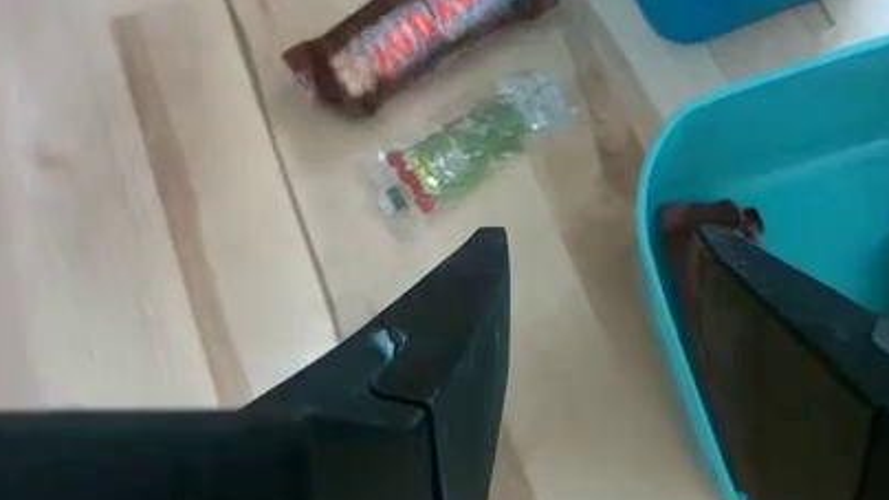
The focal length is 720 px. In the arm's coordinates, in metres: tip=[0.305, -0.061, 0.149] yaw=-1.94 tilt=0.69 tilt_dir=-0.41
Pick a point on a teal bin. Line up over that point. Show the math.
Teal bin: pixel (819, 170)
Where the gripper would land: (567, 340)
Offset right in the image ≈ 0.099 m
Offset up in the image ≈ 0.064 m
Image right, in the arm's axes = (cos(yaw), sin(yaw)) = (cos(-1.94), sin(-1.94)) = (-0.361, -0.933)
Image up, in the arm's axes = (-sin(yaw), cos(yaw)) = (0.933, -0.361)
Move = offset right × image right + offset up × image up = 0.099 × (-0.361, -0.933) + 0.064 × (0.933, -0.361) = (0.024, -0.115) m
Goal = tip + move = (0.305, -0.061) + (0.024, -0.115) = (0.329, -0.176) m
Length of the move = √(0.024² + (-0.115)²) = 0.117 m
Lined up already (within 0.02 m)? 0.117 ≥ 0.02, so no
